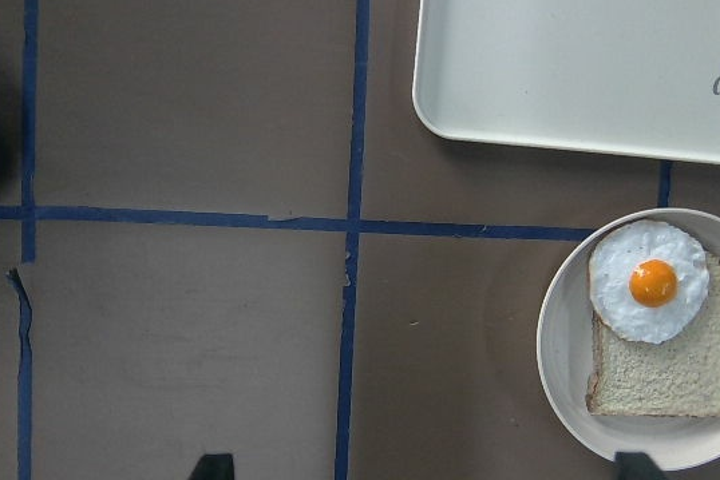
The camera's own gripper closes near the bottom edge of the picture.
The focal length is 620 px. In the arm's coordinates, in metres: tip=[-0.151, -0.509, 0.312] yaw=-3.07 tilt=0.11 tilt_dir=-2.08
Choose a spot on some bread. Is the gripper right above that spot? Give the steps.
Bread: at (677, 377)
Going straight down, the gripper lands at: (365, 313)
Offset right in the image: about 0.235 m
Offset up in the image: about -0.052 m
Image right, in the arm's axes = (cos(yaw), sin(yaw)) = (cos(-3.07), sin(-3.07)) = (-0.997, -0.072)
Image up, in the arm's axes = (-sin(yaw), cos(yaw)) = (0.072, -0.997)
Move = offset right * image right + offset up * image up = 0.235 * (-0.997, -0.072) + (-0.052) * (0.072, -0.997) = (-0.238, 0.035) m
Target = tip + move = (-0.151, -0.509) + (-0.238, 0.035) = (-0.389, -0.474) m
Distance to move = sqrt((-0.238)^2 + 0.035^2) = 0.241 m
Lined up (within 0.02 m)? 0.241 >= 0.02, so no
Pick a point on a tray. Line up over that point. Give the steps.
Tray: at (609, 38)
Going straight down, the gripper lands at: (365, 313)
Offset right in the image: about 0.188 m
Offset up in the image: about 0.206 m
Image right, in the arm's axes = (cos(yaw), sin(yaw)) = (cos(-3.07), sin(-3.07)) = (-0.997, -0.072)
Image up, in the arm's axes = (-sin(yaw), cos(yaw)) = (0.072, -0.997)
Move = offset right * image right + offset up * image up = 0.188 * (-0.997, -0.072) + 0.206 * (0.072, -0.997) = (-0.173, -0.219) m
Target = tip + move = (-0.151, -0.509) + (-0.173, -0.219) = (-0.324, -0.728) m
Distance to move = sqrt((-0.173)^2 + (-0.219)^2) = 0.279 m
Lined up to begin with (within 0.02 m)? 0.279 >= 0.02, so no
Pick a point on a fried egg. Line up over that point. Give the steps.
Fried egg: at (648, 265)
Going straight down, the gripper lands at: (365, 313)
Offset right in the image: about 0.205 m
Offset up in the image: about 0.034 m
Image right, in the arm's axes = (cos(yaw), sin(yaw)) = (cos(-3.07), sin(-3.07)) = (-0.997, -0.072)
Image up, in the arm's axes = (-sin(yaw), cos(yaw)) = (0.072, -0.997)
Move = offset right * image right + offset up * image up = 0.205 * (-0.997, -0.072) + 0.034 * (0.072, -0.997) = (-0.202, -0.049) m
Target = tip + move = (-0.151, -0.509) + (-0.202, -0.049) = (-0.353, -0.558) m
Distance to move = sqrt((-0.202)^2 + (-0.049)^2) = 0.208 m
Lined up to begin with (within 0.02 m)? 0.208 >= 0.02, so no
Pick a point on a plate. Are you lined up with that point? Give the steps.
Plate: at (680, 444)
Going straight down, the gripper lands at: (365, 313)
Offset right in the image: about 0.240 m
Offset up in the image: about -0.105 m
Image right, in the arm's axes = (cos(yaw), sin(yaw)) = (cos(-3.07), sin(-3.07)) = (-0.997, -0.072)
Image up, in the arm's axes = (-sin(yaw), cos(yaw)) = (0.072, -0.997)
Move = offset right * image right + offset up * image up = 0.240 * (-0.997, -0.072) + (-0.105) * (0.072, -0.997) = (-0.247, 0.087) m
Target = tip + move = (-0.151, -0.509) + (-0.247, 0.087) = (-0.398, -0.422) m
Distance to move = sqrt((-0.247)^2 + 0.087^2) = 0.262 m
Lined up (within 0.02 m)? 0.262 >= 0.02, so no
